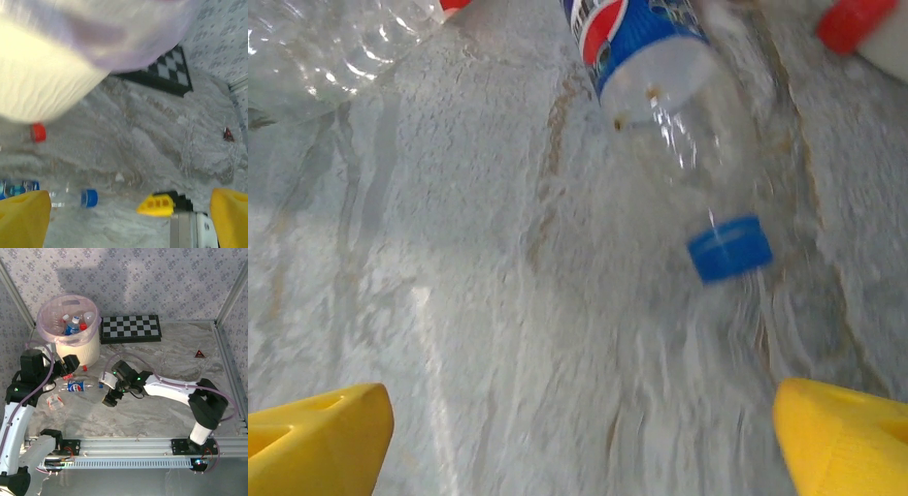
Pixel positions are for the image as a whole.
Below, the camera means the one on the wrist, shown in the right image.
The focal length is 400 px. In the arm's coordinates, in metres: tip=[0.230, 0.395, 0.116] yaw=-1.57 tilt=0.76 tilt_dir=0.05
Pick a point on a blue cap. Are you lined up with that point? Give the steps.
Blue cap: at (727, 248)
Where the gripper would land if lowered vertically: (593, 391)
Offset right in the image: about 0.054 m
Offset up in the image: about 0.052 m
Image right, in the arm's axes = (cos(yaw), sin(yaw)) = (cos(-1.57), sin(-1.57)) = (0.001, -1.000)
Image up, in the arm's axes = (-sin(yaw), cos(yaw)) = (1.000, 0.001)
Move = offset right * image right + offset up * image up = 0.054 * (0.001, -1.000) + 0.052 * (1.000, 0.001) = (0.052, -0.054) m
New position = tip + move = (0.230, 0.395) + (0.052, -0.054) = (0.282, 0.341) m
Length of the move = sqrt(0.052^2 + (-0.054)^2) = 0.075 m
Lined up (within 0.02 m)? 0.075 >= 0.02, so no
